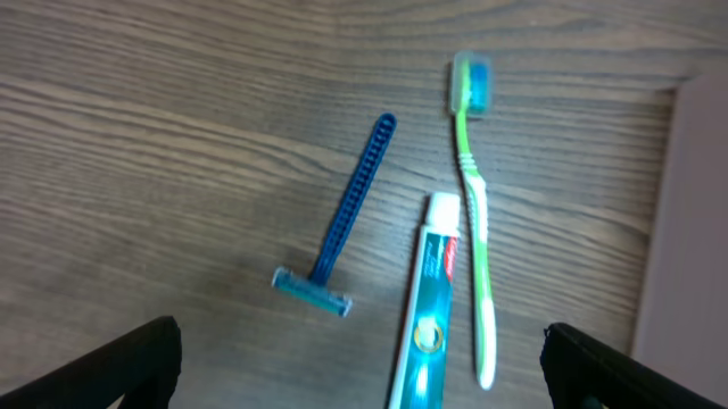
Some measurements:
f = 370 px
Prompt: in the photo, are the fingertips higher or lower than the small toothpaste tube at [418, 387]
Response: In the photo, the fingertips appear higher than the small toothpaste tube at [418, 387].

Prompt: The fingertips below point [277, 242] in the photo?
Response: Yes.

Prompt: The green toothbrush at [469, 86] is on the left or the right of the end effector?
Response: Easy: right.

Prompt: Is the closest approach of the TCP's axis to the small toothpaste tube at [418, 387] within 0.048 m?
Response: no

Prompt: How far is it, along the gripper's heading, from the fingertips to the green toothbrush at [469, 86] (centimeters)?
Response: It's 14.4 cm.

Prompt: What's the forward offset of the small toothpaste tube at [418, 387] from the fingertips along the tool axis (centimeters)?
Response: Around 5.9 cm forward.

